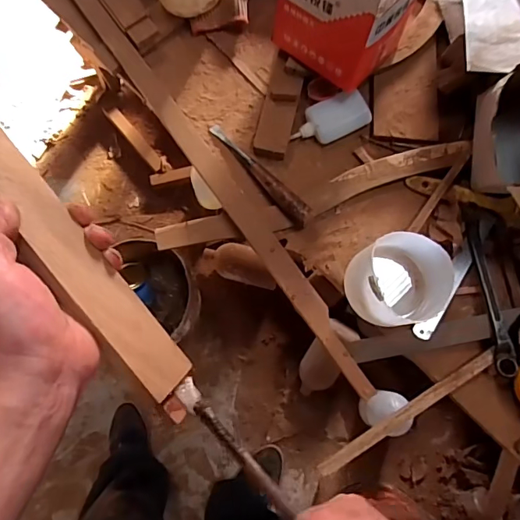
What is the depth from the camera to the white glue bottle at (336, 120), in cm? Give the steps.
Edges: (290, 138), (366, 103)
Physical size parallel to the image plane ≈ 10.4 cm
Size in the image = sqrt((366 - 290)^2 + (138 - 103)^2) = 84 px
Focal length ≈ 450 px
Depth = focal length * physical size / size in the image = 450 * 10.4 / 84 = 55.7 cm
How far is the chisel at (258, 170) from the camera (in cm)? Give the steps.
Edges: (214, 125), (306, 223)
Physical size parallel to the image plane ≈ 16.3 cm
Size in the image = sqrt((306 - 214)^2 + (223 - 125)^2) = 134 px
Depth = focal length * physical size / size in the image = 450 * 16.3 / 134 = 54.7 cm
